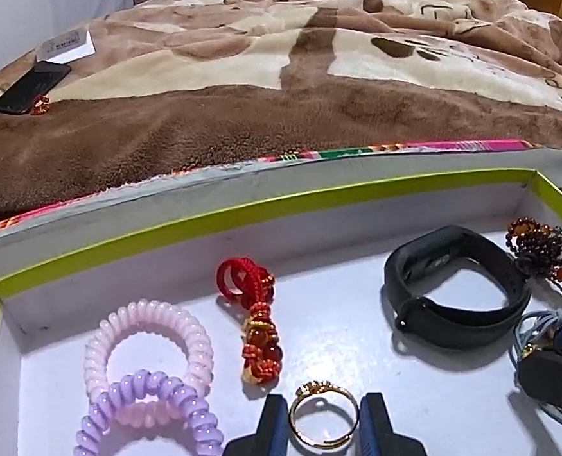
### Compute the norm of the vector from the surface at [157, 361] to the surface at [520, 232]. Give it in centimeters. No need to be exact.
17 cm

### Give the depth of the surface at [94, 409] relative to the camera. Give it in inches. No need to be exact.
4 in

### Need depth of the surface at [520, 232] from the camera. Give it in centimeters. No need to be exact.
17 cm

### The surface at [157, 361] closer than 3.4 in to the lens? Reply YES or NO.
NO

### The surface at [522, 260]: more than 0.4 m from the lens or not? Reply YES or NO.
NO

